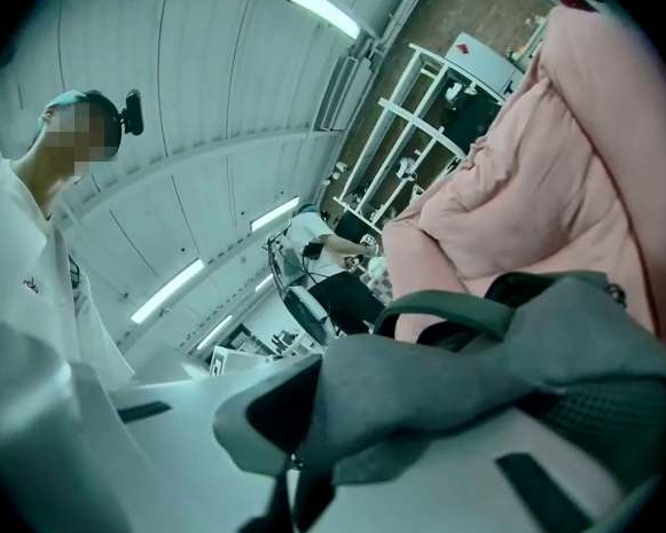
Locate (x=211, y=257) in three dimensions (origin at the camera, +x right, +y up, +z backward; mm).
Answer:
(-2180, 173, -2735)

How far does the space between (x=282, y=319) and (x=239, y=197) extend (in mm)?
3285

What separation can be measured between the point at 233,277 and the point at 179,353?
2402mm

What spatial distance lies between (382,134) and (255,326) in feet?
17.145

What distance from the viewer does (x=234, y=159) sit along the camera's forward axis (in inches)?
74.27

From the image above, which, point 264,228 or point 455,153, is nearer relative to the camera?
point 455,153

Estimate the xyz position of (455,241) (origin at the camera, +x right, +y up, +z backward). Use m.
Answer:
(0.244, 0.051, -0.303)

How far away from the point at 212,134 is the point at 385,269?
7.303 ft

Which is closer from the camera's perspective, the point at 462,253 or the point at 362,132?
the point at 462,253

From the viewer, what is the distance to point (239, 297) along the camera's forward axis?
4.417 meters

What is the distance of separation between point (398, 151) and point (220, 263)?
373.1cm

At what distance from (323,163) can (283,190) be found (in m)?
1.290

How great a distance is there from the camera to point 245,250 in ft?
11.838

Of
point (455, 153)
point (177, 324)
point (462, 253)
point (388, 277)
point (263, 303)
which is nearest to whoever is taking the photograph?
point (462, 253)

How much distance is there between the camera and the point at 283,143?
2.395m

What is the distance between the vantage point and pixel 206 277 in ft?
8.777

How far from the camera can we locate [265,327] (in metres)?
4.358

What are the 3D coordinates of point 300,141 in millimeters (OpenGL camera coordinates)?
(-556, 2203, -2652)

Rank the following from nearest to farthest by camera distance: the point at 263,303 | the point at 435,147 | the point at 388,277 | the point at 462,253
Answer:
1. the point at 462,253
2. the point at 388,277
3. the point at 435,147
4. the point at 263,303

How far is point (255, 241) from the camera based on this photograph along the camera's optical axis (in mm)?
3443

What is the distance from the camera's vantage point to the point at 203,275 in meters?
2.639

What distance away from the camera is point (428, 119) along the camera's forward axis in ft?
6.874

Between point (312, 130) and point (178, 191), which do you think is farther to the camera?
point (312, 130)
